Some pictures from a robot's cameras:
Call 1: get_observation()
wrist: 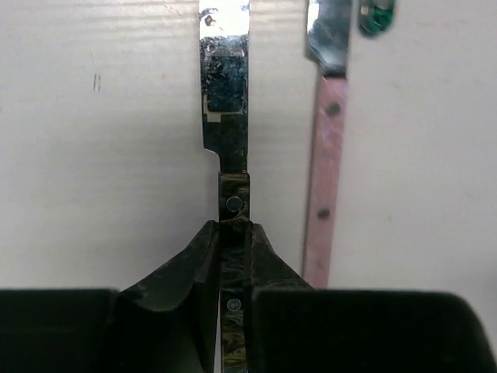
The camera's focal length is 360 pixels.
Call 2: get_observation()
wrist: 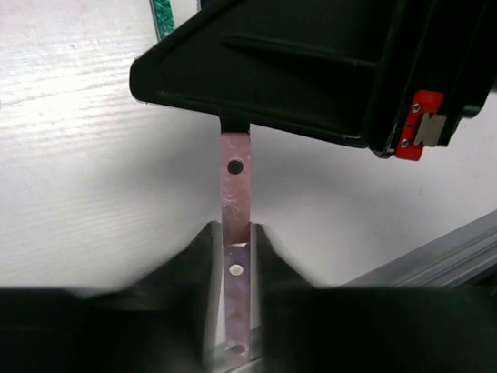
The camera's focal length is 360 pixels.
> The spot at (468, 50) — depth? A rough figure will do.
0.09 metres
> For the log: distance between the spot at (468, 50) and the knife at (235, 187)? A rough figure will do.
0.08 metres
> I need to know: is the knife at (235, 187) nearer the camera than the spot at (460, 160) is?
Yes
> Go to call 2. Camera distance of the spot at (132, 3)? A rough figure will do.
0.24 metres
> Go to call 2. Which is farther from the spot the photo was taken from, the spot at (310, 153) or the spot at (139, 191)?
The spot at (310, 153)
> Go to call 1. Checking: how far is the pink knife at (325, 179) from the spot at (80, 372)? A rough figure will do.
0.13 metres
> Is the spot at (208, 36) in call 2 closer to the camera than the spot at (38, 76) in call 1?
Yes
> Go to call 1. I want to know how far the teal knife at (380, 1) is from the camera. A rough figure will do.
0.14 metres
